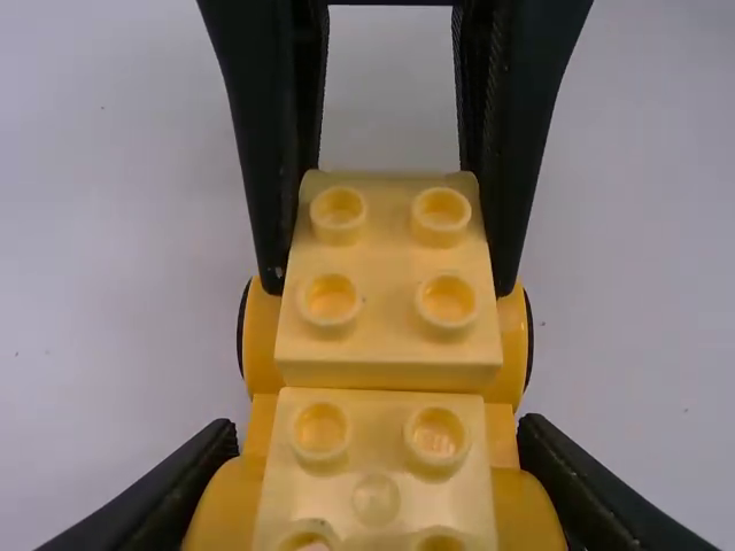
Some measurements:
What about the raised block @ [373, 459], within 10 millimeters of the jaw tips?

no

